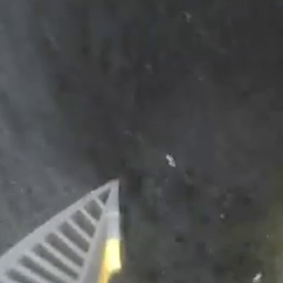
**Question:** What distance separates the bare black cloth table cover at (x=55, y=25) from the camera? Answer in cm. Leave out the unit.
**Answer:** 11.7

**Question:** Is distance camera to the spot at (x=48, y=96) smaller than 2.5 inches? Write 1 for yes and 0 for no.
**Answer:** 0

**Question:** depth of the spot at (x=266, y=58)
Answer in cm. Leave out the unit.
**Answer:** 11.4

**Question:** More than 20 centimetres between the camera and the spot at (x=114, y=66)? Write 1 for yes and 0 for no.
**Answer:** 0

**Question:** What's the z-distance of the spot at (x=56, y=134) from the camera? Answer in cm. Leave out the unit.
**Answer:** 12.6

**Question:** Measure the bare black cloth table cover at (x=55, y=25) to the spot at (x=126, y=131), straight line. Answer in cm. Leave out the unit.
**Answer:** 2.9

